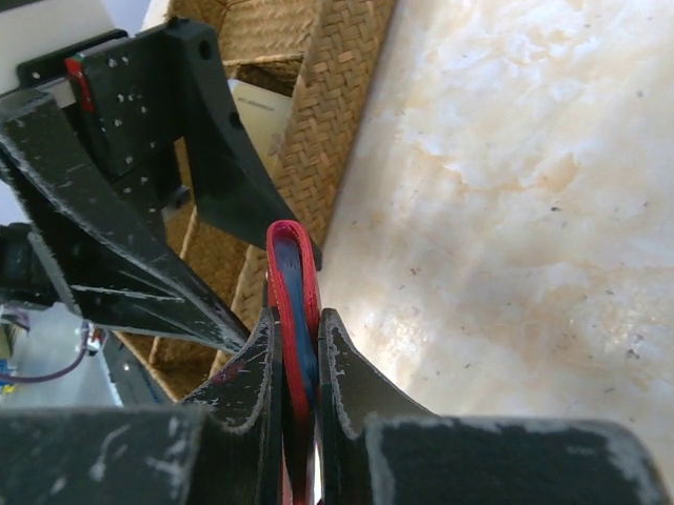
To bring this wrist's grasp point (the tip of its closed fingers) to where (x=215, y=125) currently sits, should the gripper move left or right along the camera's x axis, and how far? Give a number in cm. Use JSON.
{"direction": "left", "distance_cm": 4.3}

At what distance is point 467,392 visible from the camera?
0.241 m

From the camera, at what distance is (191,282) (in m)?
0.174

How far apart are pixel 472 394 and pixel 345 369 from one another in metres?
0.168

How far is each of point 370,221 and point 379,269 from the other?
0.113 feet

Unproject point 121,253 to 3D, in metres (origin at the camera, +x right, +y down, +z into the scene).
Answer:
(-0.078, 0.000, 0.161)

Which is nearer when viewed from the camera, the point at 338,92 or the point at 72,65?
the point at 72,65

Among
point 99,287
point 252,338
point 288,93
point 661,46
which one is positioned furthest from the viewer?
point 288,93

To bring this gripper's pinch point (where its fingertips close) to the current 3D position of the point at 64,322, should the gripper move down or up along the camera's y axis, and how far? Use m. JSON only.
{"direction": "down", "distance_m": 0.086}

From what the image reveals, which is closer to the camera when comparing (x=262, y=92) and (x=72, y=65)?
(x=72, y=65)

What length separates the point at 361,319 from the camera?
0.974 feet

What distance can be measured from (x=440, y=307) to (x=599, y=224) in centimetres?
9.0

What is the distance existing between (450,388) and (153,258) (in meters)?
0.169

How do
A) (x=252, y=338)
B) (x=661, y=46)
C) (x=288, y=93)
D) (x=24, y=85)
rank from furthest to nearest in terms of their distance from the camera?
(x=288, y=93) → (x=661, y=46) → (x=24, y=85) → (x=252, y=338)

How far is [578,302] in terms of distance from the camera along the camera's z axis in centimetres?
21.3

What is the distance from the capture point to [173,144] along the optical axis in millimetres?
218

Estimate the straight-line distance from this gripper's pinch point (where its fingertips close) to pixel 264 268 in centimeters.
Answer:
15.5

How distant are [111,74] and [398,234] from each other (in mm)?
182

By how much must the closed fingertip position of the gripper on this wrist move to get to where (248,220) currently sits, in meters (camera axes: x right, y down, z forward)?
(-0.034, -0.037, 0.073)

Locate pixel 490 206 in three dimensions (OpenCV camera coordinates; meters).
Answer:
(0.083, -0.025, 0.250)

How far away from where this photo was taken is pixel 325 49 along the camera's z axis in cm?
28.7

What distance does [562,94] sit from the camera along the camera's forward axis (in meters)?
0.234

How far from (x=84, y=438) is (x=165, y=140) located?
19.4 centimetres

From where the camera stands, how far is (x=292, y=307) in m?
0.136

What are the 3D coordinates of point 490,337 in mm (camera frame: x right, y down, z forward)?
(79, 44, 238)

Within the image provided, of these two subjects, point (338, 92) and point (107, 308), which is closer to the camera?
point (107, 308)

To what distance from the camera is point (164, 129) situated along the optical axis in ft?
0.661
